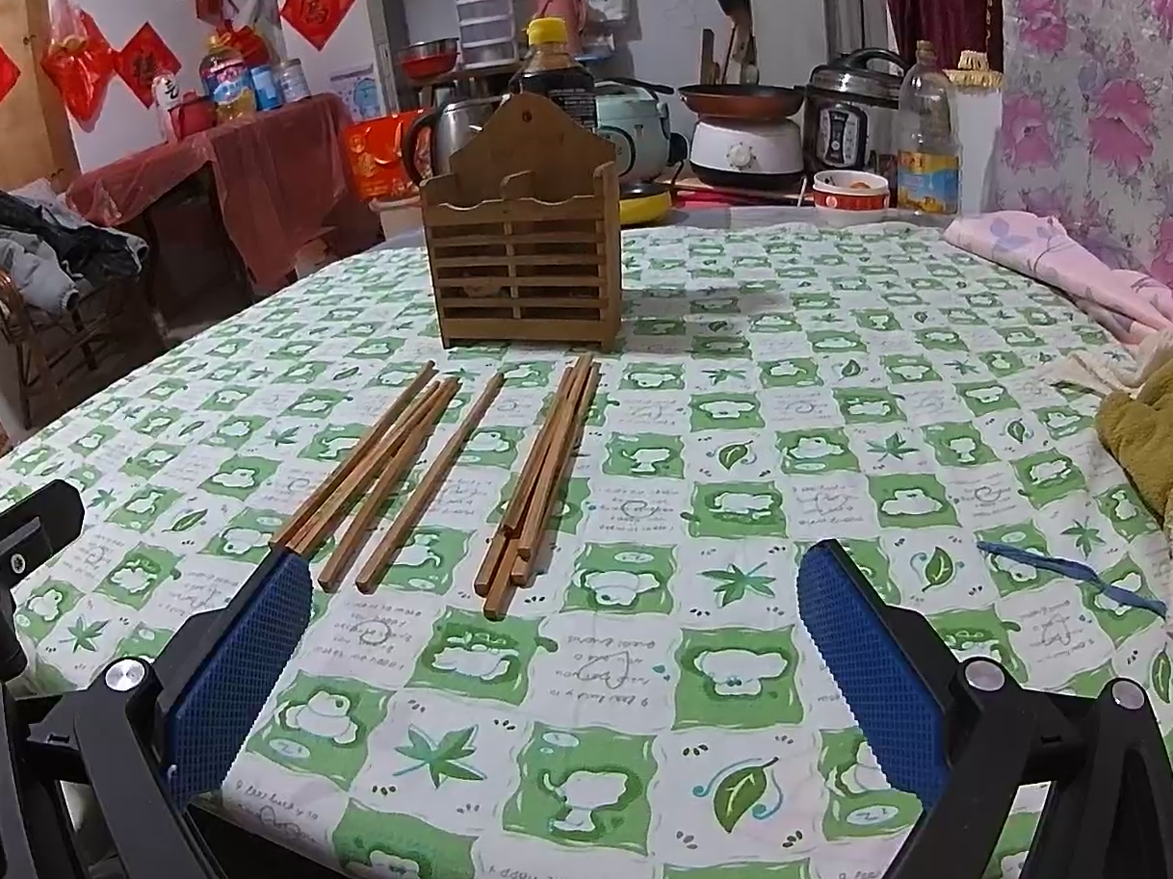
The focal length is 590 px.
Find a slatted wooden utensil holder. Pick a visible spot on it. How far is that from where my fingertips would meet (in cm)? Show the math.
Where the fingertips would meet: pixel (561, 544), depth ~ 12.9 cm
Slatted wooden utensil holder: pixel (519, 223), depth ~ 43.0 cm
Forward = object depth - fingertip depth = 43.0 - 12.9 = 30.1 cm
Right of the fingertips ~ -2.8 cm
Down from the fingertips ~ -15.3 cm
Total distance = sqrt(forward**2 + right**2 + down**2) = sqrt(30.1**2 + (-2.8)**2 + (-15.3)**2) = 33.9 cm
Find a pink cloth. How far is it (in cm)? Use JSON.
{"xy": [1023, 232], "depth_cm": 52.4}
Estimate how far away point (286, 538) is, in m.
0.265
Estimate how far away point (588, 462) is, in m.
0.318
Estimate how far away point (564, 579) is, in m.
0.240
